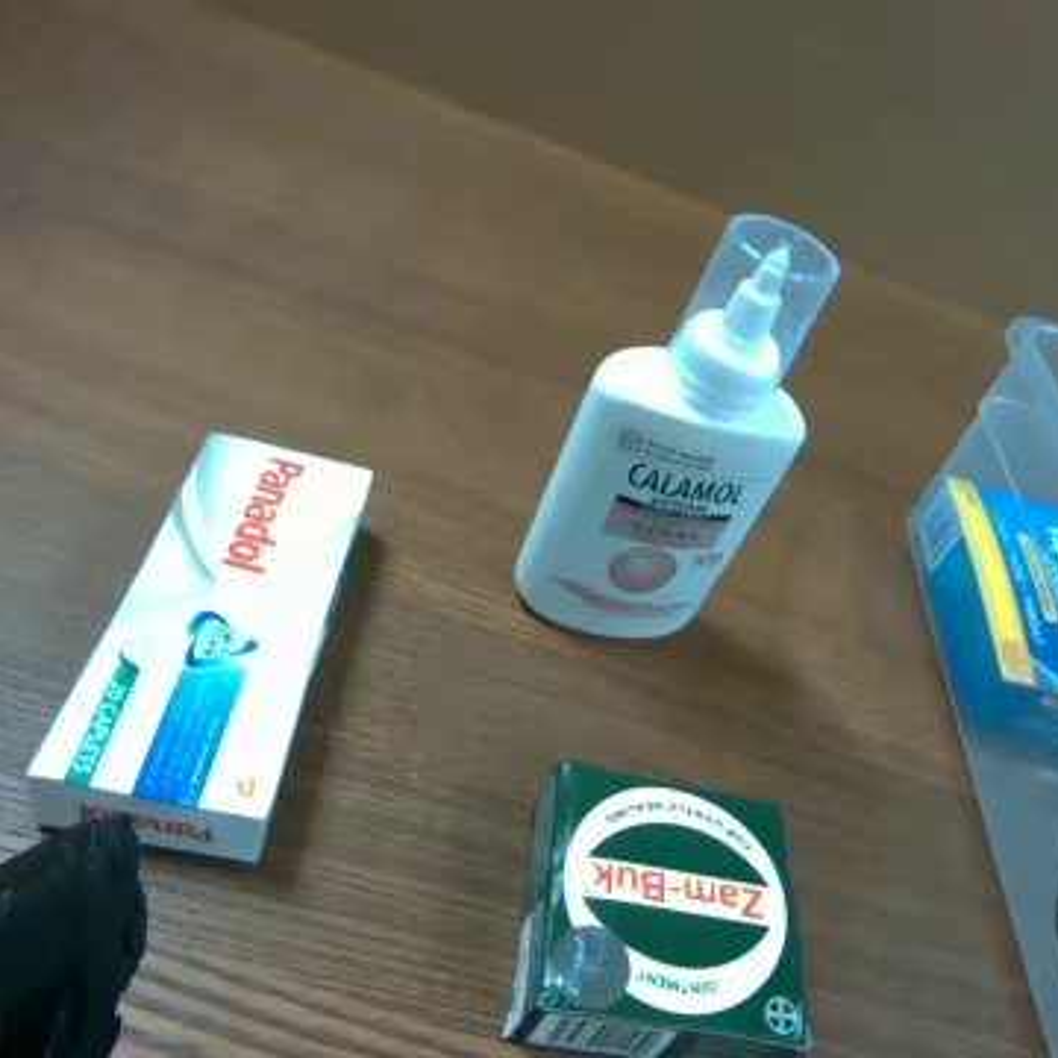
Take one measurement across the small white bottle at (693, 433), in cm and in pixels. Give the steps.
Physical size ≈ 6.0 cm
Opposite edges: (591, 382), (780, 477)
Apparent size = √((780 - 591)² + (477 - 382)²) = 212 px
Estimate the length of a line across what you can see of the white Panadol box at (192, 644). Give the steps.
Physical size ≈ 4.9 cm
Opposite edges: (111, 620), (308, 679)
Apparent size = √((308 - 111)² + (679 - 620)²) = 206 px
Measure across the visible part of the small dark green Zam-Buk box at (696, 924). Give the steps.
Physical size ≈ 6.6 cm
Opposite edges: (526, 899), (799, 940)
Apparent size = √((799 - 526)² + (940 - 899)²) = 276 px
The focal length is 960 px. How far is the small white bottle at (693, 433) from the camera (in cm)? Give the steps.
Depth = focal length × physical size / apparent size = 960 × 6.0 / 212 = 27.2 cm
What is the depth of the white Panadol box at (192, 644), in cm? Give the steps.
Depth = focal length × physical size / apparent size = 960 × 4.9 / 206 = 22.8 cm
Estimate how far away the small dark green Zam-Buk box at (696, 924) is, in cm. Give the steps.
Depth = focal length × physical size / apparent size = 960 × 6.6 / 276 = 23.0 cm
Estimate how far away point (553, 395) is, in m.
0.397
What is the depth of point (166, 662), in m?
0.227
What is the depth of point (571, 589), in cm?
29.6
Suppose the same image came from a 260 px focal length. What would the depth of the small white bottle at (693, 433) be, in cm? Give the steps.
Depth = focal length × physical size / apparent size = 260 × 6.0 / 212 = 7.4 cm
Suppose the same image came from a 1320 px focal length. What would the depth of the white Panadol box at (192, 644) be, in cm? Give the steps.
Depth = focal length × physical size / apparent size = 1320 × 4.9 / 206 = 31.4 cm
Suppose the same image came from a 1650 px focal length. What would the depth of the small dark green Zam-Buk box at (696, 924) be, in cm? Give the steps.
Depth = focal length × physical size / apparent size = 1650 × 6.6 / 276 = 39.5 cm
